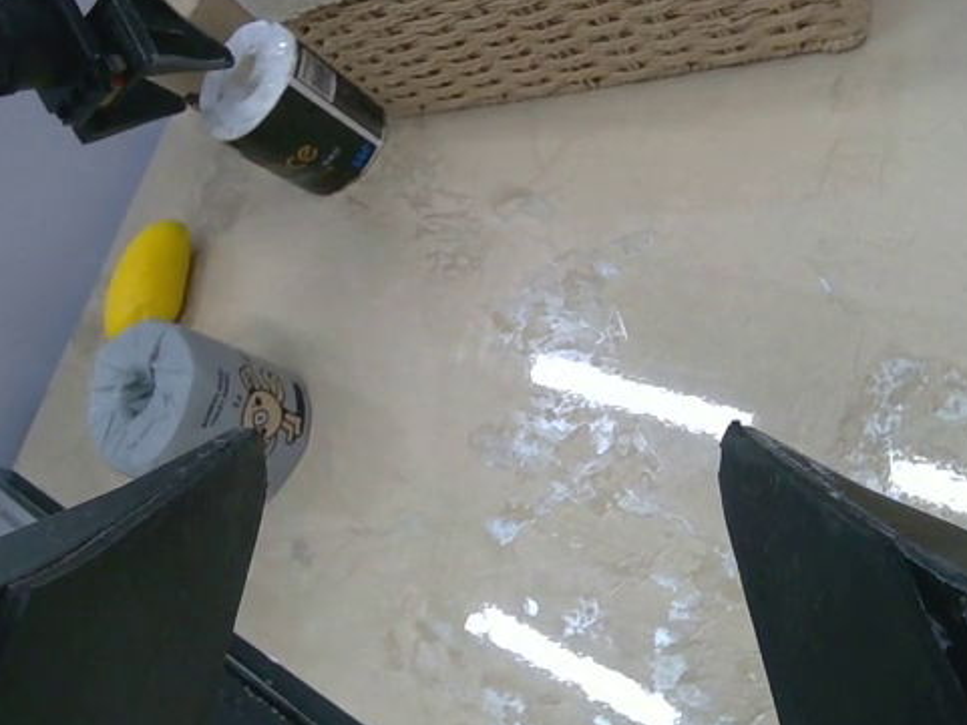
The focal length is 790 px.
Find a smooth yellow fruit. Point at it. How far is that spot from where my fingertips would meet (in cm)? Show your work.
Where the fingertips would meet: at (489, 434), depth ≈ 14.9 cm
Smooth yellow fruit: at (147, 286), depth ≈ 66.3 cm
Ahead = object depth - fingertip depth = 66.3 - 14.9 = 51.4 cm
Right of the fingertips ≈ -29.2 cm
Down from the fingertips ≈ -6.3 cm
Straight-line distance = sqrt(ahead^2 + right^2 + down^2) = sqrt(51.4^2 + (-29.2)^2 + (-6.3)^2) = 59.4 cm
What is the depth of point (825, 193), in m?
0.428
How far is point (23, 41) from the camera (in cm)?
45.7
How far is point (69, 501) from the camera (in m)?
0.701
